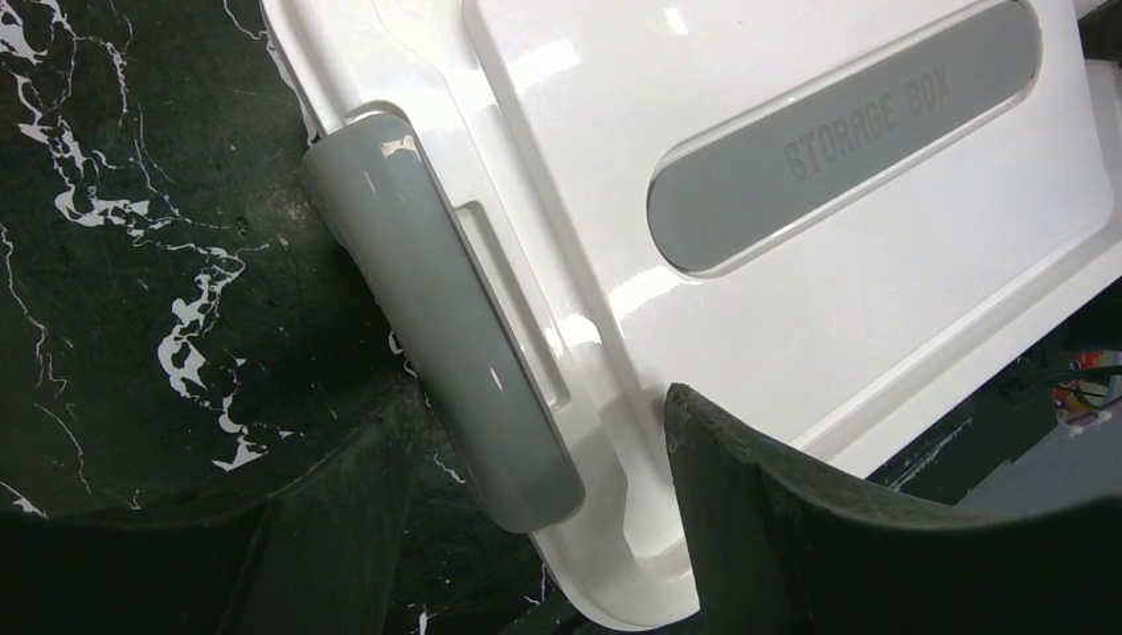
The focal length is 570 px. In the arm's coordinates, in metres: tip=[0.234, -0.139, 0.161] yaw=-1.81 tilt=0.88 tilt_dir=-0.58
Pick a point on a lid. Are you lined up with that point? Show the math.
Lid: at (777, 188)
Going straight down, the gripper lands at: (541, 391)
Offset right in the picture ≈ 0.065 m
Offset up in the picture ≈ 0.054 m
Picture right, in the arm's axes = (cos(yaw), sin(yaw)) = (cos(-1.81), sin(-1.81)) = (-0.237, -0.972)
Picture up, in the arm's axes = (-sin(yaw), cos(yaw)) = (0.972, -0.237)
Move = offset right × picture right + offset up × picture up = 0.065 × (-0.237, -0.972) + 0.054 × (0.972, -0.237) = (0.037, -0.076) m
New position = tip + move = (0.234, -0.139) + (0.037, -0.076) = (0.271, -0.215) m
Distance to move = √(0.037² + (-0.076)²) = 0.085 m
Lined up (within 0.02 m)? 0.085 ≥ 0.02, so no
